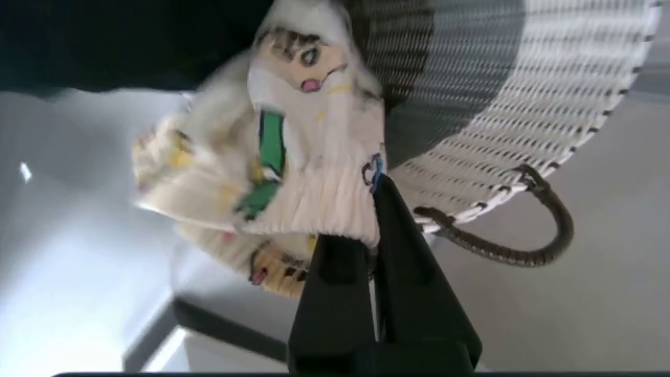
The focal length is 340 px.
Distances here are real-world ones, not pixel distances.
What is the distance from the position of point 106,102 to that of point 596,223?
3.260ft

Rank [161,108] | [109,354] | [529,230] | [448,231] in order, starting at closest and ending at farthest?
[448,231]
[161,108]
[109,354]
[529,230]

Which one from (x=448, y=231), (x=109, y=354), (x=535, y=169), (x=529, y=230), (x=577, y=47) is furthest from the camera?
(x=529, y=230)

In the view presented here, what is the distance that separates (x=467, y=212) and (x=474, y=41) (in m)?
0.346

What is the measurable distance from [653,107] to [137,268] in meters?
1.190

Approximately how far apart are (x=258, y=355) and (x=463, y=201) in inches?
22.46

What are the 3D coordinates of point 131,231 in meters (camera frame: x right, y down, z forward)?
(-0.338, 0.073, 0.573)

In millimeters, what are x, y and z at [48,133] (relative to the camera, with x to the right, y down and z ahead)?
(-401, -79, 478)

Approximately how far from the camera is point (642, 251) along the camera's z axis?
2.261 feet

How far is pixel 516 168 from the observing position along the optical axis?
33.8 cm

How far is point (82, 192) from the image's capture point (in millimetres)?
522

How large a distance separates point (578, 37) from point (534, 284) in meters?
0.572

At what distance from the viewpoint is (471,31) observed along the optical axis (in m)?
0.509

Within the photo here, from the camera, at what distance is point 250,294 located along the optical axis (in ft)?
2.407

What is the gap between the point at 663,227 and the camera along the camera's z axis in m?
0.687

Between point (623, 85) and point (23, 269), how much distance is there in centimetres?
85.3

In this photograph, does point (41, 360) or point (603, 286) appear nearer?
point (41, 360)

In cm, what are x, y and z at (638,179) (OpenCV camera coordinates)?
(69.3, -2.1, 75.0)

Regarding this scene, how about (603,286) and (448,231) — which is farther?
(603,286)

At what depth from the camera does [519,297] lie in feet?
2.569

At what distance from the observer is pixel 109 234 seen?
0.558 meters

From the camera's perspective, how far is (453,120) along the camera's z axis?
470mm

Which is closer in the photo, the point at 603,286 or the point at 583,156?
the point at 603,286
